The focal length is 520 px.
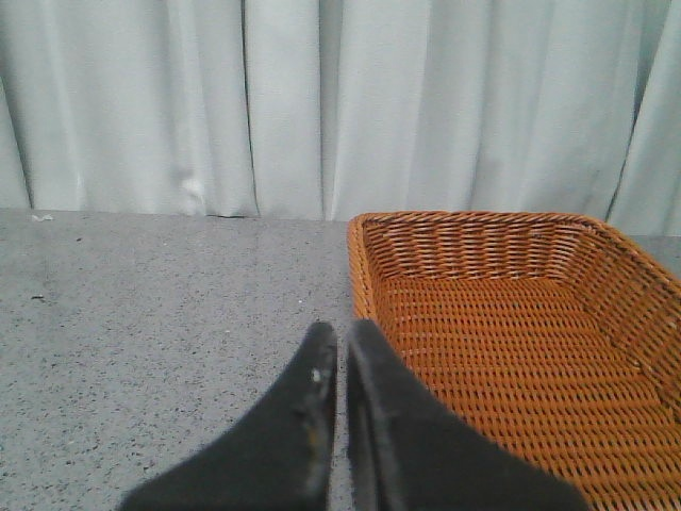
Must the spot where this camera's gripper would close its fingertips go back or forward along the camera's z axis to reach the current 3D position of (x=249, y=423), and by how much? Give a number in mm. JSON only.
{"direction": "back", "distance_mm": 45}

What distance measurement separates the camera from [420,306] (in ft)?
1.460

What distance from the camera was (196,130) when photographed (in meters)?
0.586

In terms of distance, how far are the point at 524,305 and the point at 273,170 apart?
31.4cm

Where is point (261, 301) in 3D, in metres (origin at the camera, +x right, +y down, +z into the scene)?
(-0.071, 0.060, 0.464)

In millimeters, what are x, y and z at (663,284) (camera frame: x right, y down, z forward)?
(235, 37, 386)

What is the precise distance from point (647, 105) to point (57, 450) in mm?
620

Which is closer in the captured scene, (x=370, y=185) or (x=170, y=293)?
(x=170, y=293)

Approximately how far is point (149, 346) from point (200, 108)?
28.2cm

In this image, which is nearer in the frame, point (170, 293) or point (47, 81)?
point (170, 293)

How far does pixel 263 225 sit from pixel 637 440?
0.431 m

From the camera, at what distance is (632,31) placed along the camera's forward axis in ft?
1.784

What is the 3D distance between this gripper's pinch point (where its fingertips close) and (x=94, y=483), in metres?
0.238

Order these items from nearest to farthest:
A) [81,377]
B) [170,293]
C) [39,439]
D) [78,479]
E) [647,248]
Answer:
[78,479] < [39,439] < [81,377] < [170,293] < [647,248]

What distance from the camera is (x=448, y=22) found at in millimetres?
545

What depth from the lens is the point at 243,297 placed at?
47.1cm

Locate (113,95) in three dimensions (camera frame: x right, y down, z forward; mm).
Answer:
(-251, -153, 582)

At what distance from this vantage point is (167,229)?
60.3cm

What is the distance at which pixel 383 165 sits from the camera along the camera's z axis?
60.9 centimetres

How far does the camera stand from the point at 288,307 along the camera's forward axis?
0.458m

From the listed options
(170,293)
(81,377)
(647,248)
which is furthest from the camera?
(647,248)

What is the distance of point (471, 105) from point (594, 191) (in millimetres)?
174

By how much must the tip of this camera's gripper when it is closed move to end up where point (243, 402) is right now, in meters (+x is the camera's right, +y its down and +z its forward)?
(-0.064, 0.078, 0.231)

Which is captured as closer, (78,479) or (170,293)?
(78,479)

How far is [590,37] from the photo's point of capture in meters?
0.533

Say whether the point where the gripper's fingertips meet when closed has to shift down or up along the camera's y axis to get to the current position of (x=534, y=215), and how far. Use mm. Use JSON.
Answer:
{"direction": "up", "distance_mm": 51}

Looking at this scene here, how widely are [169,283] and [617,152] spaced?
1.633ft
